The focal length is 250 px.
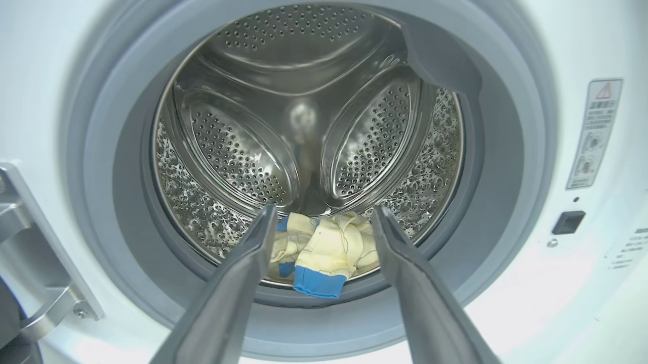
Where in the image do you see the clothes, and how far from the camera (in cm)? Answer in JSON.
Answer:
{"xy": [329, 247], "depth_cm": 33.0}

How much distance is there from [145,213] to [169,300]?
2.88 inches

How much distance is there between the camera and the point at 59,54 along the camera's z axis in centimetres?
10.7

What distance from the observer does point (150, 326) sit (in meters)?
0.20

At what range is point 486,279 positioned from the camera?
8.55 inches

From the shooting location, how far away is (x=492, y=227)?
19.9 cm

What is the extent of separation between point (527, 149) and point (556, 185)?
0.05 m

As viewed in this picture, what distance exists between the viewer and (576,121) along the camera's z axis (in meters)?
0.15

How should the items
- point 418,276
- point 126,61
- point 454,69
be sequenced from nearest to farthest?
1. point 418,276
2. point 126,61
3. point 454,69

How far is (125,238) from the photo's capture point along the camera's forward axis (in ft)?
0.53

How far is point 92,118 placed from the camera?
12.1 centimetres

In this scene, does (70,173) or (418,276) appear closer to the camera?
(418,276)

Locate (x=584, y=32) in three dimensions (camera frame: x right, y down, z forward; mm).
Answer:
(143, -79, 125)

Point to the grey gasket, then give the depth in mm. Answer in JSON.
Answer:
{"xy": [506, 167], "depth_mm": 175}

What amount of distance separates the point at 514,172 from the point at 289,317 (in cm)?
25.1

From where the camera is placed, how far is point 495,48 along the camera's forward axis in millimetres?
123

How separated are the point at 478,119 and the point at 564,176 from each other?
2.89 inches

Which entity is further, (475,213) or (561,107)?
(475,213)

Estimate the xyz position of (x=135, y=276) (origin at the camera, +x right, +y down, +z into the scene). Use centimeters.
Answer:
(-13.6, 7.3, 17.4)
